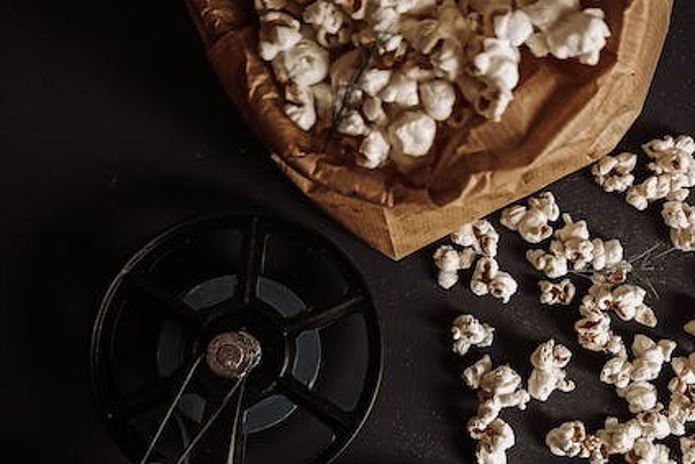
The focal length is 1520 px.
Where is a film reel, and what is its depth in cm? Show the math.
Location: (240, 333)
Endpoints: (102, 310), (377, 376)
Span in the image = sqrt((377 - 102)**2 + (376 - 310)**2) = 283 px
Physical span ~ 14.6 cm
Depth = focal length * physical span / span in the image = 1520 * 14.6 / 283 = 78.4 cm
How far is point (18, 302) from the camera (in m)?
0.82
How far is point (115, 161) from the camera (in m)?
0.81
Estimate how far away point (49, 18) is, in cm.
81.4
